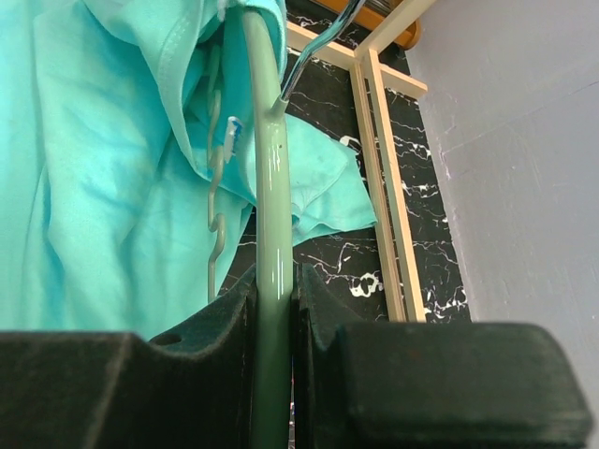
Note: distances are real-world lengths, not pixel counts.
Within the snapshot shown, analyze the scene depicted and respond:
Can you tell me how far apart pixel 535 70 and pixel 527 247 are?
0.222 m

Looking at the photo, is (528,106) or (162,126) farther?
(528,106)

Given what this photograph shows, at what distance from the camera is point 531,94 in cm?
46.0

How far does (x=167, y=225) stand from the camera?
0.946 feet

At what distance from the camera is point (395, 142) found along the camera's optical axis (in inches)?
19.83

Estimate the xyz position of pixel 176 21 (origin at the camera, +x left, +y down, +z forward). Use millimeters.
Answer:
(60, -99, 176)

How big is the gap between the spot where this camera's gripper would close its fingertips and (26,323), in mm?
149

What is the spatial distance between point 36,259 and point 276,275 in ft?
0.553

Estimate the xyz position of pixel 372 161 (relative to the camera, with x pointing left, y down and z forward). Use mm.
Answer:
(-86, -80, 440)

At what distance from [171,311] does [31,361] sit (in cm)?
25.8

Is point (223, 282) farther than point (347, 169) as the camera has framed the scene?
No

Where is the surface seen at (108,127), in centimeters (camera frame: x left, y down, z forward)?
(12.9, -6.8, 24.6)

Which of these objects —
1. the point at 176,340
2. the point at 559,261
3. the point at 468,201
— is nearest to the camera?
the point at 176,340

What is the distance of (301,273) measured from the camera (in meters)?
0.129

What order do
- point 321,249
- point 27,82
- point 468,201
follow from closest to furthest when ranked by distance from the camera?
point 27,82, point 321,249, point 468,201

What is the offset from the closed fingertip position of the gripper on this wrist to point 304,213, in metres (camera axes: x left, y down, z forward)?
(-0.012, -0.031, 0.212)

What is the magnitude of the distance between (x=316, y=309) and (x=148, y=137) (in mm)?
222

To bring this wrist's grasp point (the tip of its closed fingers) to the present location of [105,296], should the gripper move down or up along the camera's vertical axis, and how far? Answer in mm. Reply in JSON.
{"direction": "down", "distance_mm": 25}

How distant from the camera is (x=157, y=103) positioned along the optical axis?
0.267 meters

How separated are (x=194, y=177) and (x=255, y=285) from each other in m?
0.213

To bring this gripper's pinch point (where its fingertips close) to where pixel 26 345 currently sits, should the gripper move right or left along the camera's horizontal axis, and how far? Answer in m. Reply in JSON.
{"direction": "left", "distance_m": 0.016}

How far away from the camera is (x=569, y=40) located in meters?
0.430

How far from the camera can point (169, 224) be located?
0.291m

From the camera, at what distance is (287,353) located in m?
0.106

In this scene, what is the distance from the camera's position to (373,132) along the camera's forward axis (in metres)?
0.453

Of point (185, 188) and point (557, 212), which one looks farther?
point (557, 212)
